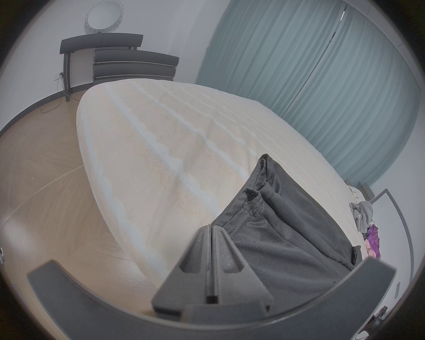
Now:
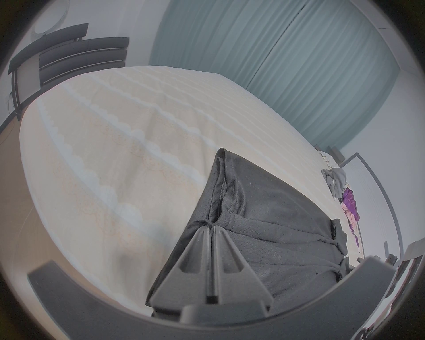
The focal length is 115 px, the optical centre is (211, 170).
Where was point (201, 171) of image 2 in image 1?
[246, 170]
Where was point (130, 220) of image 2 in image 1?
[189, 185]
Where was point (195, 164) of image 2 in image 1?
[241, 164]
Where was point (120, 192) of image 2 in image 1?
[185, 164]
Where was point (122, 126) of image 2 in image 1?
[188, 124]
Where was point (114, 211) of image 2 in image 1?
[178, 176]
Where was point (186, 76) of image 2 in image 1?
[231, 99]
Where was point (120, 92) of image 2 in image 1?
[182, 100]
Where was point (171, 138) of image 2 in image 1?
[224, 141]
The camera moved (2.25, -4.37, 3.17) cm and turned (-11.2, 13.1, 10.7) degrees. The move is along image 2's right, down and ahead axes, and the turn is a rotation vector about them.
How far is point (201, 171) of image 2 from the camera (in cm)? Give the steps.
In image 1: (246, 170)
Lens distortion: small
With the camera's turn undone = (246, 170) rotated by (11.2, -13.1, -10.7) degrees = (217, 144)
Shift in y = 144 - 171 = -27 px
Pixels from centre = 144 - 170 = -26 px
Depth = (focal length × move down - pixels from centre × move ahead) / shift = (115 × (-4.37) - (-26) × 3.17) / (-27) = (-502.55 - (-82.42)) / (-27) = -420.13 / (-27) = 15.6 cm
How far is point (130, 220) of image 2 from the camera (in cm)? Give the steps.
In image 1: (189, 185)
Lens distortion: too large to triangulate
Depth ≈ 8.3 cm
